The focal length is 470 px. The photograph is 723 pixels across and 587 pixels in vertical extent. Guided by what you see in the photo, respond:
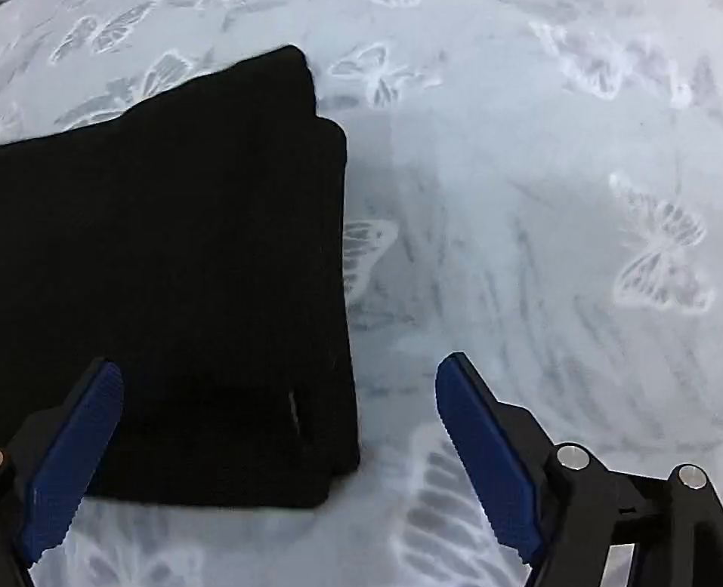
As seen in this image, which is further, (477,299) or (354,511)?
(477,299)

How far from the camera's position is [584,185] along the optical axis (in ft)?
0.711

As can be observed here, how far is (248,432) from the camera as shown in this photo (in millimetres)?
175

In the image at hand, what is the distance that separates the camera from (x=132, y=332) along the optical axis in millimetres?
193

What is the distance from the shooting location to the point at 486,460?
96 mm

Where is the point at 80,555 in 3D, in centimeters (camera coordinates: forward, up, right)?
(15.7, -12.2, -11.6)

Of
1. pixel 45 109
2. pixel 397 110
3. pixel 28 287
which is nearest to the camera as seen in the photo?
pixel 28 287

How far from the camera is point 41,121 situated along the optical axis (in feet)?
1.030

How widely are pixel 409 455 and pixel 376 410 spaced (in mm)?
22

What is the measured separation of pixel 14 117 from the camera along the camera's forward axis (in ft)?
1.084

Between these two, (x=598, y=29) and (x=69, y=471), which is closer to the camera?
(x=69, y=471)

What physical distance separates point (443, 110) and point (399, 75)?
0.045m

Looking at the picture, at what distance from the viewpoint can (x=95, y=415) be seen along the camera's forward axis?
0.306 ft

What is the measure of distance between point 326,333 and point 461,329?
56 millimetres

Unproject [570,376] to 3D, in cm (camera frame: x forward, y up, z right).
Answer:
(17.6, -3.5, 8.6)

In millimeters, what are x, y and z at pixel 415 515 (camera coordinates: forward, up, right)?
(160, -82, 23)

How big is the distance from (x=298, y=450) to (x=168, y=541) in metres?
0.068

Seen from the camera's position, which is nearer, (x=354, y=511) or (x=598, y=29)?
(x=354, y=511)

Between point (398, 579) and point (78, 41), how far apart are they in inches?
21.42

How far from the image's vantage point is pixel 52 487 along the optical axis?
0.068 meters

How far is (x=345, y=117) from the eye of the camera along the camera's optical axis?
25.9cm

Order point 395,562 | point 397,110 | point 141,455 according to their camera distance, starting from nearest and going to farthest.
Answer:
point 395,562 < point 141,455 < point 397,110

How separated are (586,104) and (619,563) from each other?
239 mm
